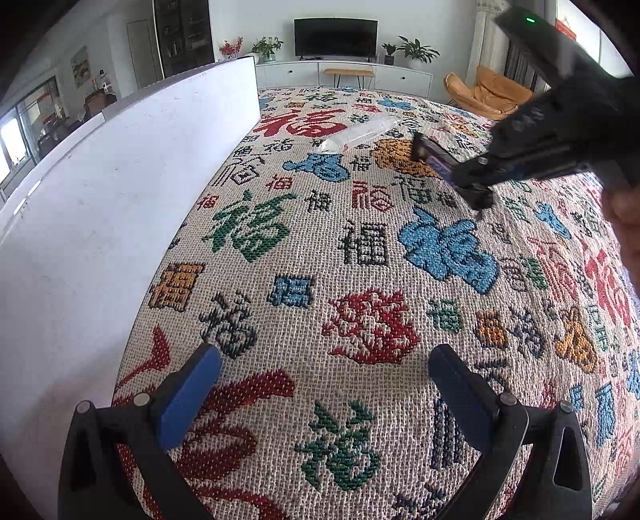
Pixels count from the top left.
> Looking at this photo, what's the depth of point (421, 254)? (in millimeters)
149 mm
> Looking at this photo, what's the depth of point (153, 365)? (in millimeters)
104 mm
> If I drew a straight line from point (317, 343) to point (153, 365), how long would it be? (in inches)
3.6 in
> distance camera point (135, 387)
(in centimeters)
9.5 cm
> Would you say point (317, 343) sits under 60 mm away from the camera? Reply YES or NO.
NO
